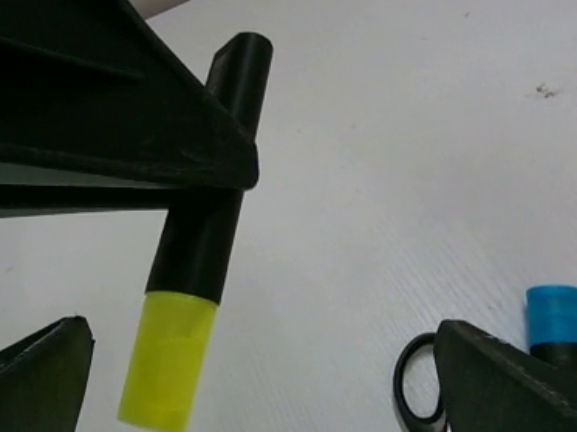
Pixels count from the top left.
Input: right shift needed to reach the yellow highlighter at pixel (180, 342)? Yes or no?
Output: no
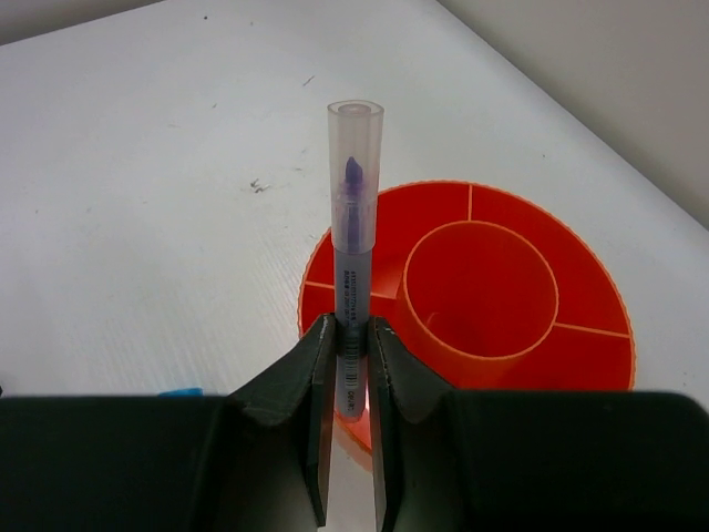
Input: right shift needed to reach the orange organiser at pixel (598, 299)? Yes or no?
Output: yes
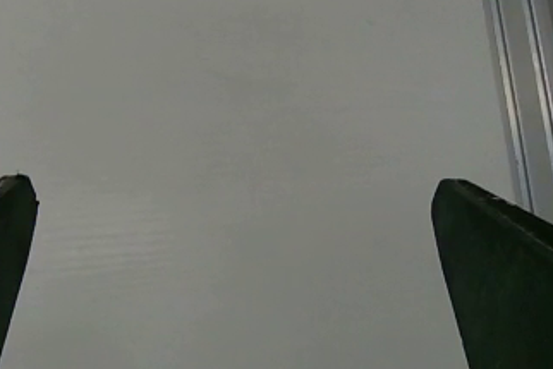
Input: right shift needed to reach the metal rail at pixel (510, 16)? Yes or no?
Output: yes
